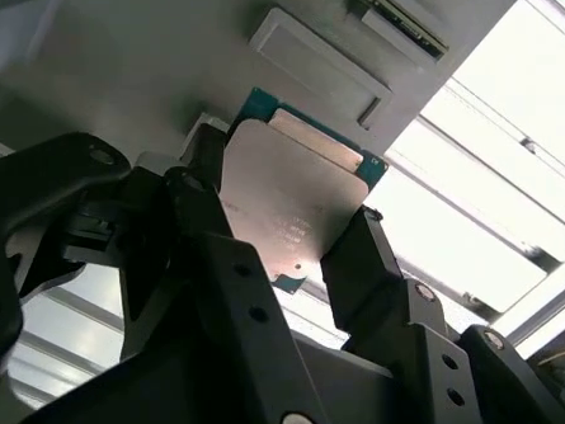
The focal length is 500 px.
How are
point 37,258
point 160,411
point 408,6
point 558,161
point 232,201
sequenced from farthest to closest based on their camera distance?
point 558,161 → point 408,6 → point 232,201 → point 37,258 → point 160,411

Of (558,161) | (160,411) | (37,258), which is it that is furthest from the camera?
(558,161)

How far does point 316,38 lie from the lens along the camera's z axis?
0.184m

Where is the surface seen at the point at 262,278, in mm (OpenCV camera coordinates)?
(-4, 11, 87)

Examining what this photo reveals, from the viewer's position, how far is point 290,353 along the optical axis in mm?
73

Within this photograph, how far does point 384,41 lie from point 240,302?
148mm

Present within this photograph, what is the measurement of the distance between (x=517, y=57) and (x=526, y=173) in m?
0.054

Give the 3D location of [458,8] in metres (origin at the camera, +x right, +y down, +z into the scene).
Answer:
(0.065, -0.076, 0.191)

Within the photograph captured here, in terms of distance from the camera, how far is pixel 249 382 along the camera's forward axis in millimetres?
64

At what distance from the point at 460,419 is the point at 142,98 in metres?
0.169

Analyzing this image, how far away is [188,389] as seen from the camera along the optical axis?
0.070 metres

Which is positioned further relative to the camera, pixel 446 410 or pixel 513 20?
pixel 513 20

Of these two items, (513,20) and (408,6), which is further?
(513,20)

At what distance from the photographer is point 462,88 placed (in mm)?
213

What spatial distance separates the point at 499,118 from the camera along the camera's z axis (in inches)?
8.71

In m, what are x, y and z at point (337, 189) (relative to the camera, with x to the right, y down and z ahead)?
(0.015, -0.006, 0.142)

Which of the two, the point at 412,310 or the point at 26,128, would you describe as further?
the point at 26,128

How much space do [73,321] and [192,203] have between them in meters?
0.200

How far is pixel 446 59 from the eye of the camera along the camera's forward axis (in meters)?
0.199

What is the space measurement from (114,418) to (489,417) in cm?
7.7

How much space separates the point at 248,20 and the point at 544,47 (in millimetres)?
119

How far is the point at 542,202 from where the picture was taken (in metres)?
0.242

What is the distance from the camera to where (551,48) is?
8.18 inches
